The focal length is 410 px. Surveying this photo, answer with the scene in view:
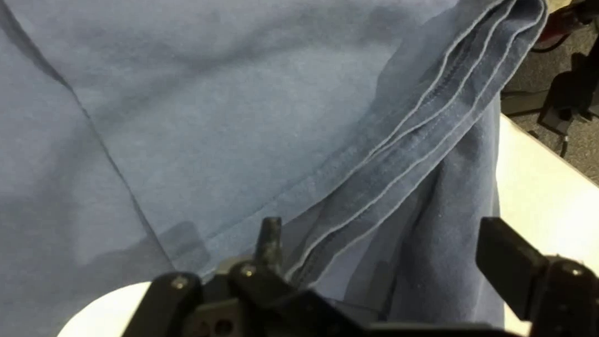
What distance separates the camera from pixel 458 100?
22.7 centimetres

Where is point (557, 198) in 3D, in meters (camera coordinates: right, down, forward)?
(0.177, 0.021, 0.279)

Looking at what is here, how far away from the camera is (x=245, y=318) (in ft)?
0.370

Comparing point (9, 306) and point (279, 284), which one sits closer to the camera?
point (279, 284)

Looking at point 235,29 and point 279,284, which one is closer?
point 279,284

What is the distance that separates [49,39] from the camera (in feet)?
0.690

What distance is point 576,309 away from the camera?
9.1 cm

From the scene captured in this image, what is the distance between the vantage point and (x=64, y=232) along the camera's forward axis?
0.696 feet

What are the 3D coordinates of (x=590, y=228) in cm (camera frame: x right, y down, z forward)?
(20.5, 4.3, 28.5)

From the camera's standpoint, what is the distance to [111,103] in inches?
8.53

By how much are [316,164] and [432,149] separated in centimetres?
6.6

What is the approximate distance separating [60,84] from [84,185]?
5.3cm

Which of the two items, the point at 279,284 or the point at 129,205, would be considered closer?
the point at 279,284

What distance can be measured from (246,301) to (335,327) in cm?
2.9

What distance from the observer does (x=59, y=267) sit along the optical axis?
211 millimetres

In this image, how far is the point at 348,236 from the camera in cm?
22.1

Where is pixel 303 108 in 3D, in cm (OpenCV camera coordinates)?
(0.2, -3.5, 23.9)

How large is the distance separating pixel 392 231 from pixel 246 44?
0.451 feet

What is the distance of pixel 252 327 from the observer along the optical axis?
0.114m

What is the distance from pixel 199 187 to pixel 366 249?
10.4 centimetres
